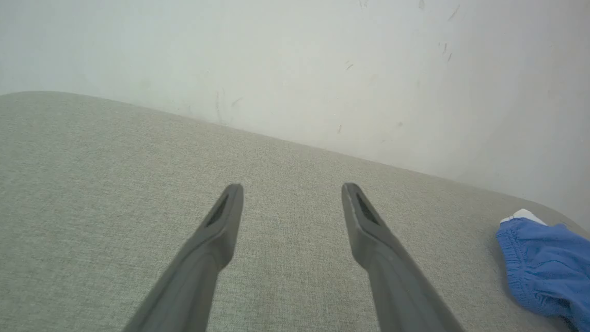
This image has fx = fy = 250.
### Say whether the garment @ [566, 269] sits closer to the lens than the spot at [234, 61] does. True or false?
true

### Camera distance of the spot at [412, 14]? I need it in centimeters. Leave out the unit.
43

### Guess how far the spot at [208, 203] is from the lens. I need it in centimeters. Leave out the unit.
24

